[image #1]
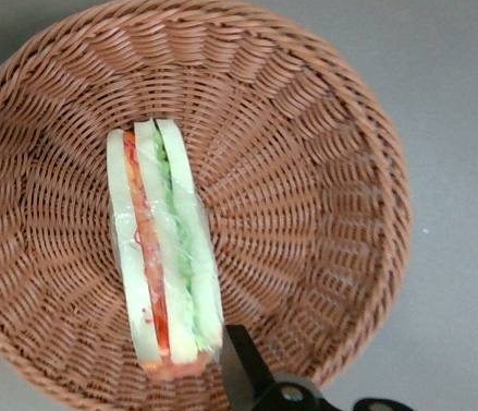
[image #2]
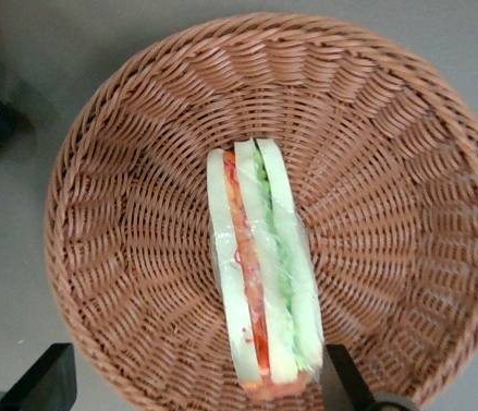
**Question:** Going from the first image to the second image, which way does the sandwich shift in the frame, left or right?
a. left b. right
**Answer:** b

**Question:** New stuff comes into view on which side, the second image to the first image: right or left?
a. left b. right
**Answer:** b

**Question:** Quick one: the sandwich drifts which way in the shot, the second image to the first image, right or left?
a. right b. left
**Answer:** b

